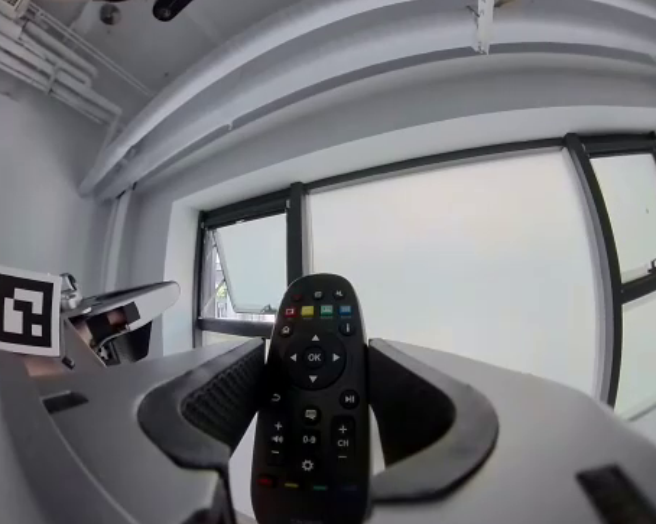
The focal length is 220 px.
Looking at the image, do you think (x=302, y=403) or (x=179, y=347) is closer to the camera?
(x=302, y=403)

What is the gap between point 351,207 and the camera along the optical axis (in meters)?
1.22

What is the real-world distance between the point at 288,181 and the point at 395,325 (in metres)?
1.01

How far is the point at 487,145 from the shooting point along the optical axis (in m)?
0.91

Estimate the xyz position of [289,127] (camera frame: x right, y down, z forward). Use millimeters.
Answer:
(-204, -723, 1029)

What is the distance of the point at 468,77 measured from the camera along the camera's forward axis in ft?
2.31

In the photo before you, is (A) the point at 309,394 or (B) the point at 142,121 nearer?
(A) the point at 309,394

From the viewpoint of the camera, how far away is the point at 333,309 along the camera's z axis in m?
0.12

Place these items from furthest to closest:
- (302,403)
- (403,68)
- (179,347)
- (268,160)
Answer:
(179,347) → (268,160) → (403,68) → (302,403)

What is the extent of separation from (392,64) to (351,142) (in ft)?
1.30

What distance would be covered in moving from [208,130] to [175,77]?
155.4 cm

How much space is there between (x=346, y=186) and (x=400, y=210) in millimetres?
354

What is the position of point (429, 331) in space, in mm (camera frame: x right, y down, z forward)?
(497, 346, 1014)

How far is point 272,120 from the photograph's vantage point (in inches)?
39.67

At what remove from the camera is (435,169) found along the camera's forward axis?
1.07 m

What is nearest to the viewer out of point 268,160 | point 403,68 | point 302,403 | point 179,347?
point 302,403

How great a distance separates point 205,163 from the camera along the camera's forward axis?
4.125ft

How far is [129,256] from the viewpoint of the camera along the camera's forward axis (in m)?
1.51

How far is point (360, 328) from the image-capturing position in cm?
11.4

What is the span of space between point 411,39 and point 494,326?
128.4 cm

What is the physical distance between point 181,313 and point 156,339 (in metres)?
0.25

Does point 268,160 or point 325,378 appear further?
point 268,160

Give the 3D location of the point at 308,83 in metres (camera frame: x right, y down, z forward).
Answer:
(-0.077, -0.756, 0.740)
